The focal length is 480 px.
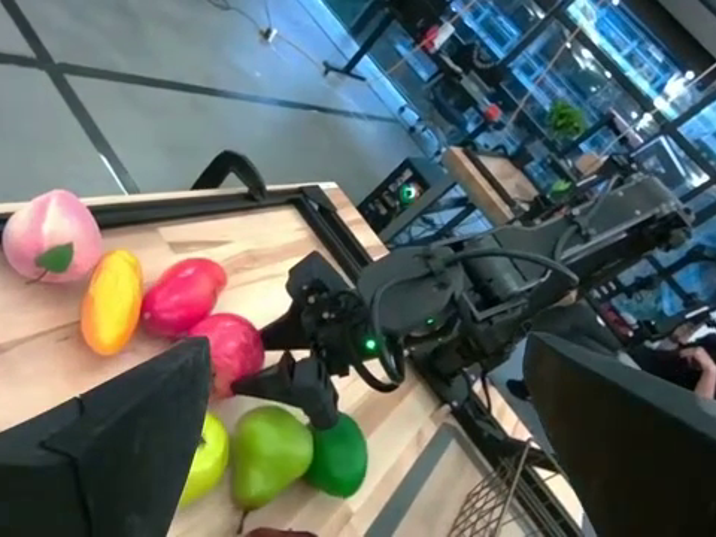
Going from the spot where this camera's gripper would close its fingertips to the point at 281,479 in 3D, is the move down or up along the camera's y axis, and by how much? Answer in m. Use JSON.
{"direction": "down", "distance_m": 0.169}

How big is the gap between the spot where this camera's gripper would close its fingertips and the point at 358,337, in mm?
293

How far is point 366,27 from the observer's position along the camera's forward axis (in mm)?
4986

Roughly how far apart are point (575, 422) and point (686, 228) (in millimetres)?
519

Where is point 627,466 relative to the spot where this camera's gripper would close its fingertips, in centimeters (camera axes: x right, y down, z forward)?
(4.0, 1.1, -3.2)

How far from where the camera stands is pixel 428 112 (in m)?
4.991

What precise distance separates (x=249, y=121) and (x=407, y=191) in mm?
1058

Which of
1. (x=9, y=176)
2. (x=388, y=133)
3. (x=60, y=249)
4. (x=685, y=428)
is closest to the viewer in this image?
(x=685, y=428)

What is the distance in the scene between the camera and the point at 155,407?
7.7cm

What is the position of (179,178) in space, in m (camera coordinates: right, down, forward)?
(-0.800, -0.404, 2.113)

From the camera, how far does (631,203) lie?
1.549ft

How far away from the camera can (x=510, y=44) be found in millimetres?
4264

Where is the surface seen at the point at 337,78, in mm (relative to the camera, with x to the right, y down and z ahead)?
(-208, -1867, 4756)

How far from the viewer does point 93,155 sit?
1830 mm

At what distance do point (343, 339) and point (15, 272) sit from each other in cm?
30.0

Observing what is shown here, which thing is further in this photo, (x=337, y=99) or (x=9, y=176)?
(x=337, y=99)

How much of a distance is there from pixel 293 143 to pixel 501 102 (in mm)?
2136

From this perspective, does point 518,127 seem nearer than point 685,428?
No

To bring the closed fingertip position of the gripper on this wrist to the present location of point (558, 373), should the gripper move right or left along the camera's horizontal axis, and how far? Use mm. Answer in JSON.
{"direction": "right", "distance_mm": 36}

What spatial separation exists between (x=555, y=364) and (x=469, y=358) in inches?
27.11

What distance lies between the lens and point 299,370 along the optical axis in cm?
38.5

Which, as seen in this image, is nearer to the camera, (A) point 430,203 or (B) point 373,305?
(B) point 373,305

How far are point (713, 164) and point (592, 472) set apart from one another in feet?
15.754

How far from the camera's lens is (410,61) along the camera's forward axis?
16.068 ft

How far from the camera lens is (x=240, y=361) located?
44.7 cm

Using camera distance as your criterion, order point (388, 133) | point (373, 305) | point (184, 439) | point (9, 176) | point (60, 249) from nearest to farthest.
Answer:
point (184, 439), point (373, 305), point (60, 249), point (9, 176), point (388, 133)

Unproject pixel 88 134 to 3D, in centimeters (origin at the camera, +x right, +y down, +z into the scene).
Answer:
(-109.2, -54.1, 187.9)
